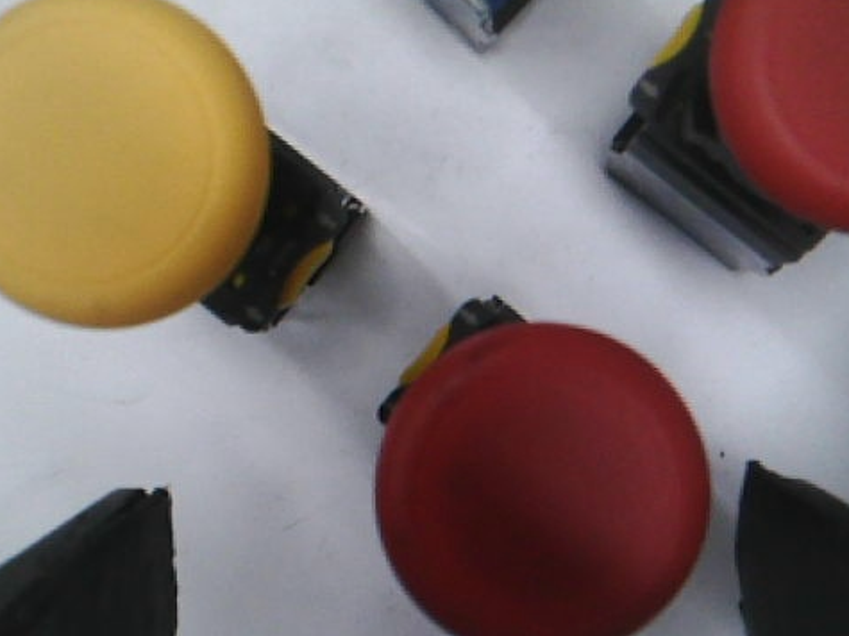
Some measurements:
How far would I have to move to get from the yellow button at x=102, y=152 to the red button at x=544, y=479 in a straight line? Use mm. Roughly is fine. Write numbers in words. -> sixty-one millimetres
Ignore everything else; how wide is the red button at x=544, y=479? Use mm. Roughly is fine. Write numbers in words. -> thirty-eight millimetres
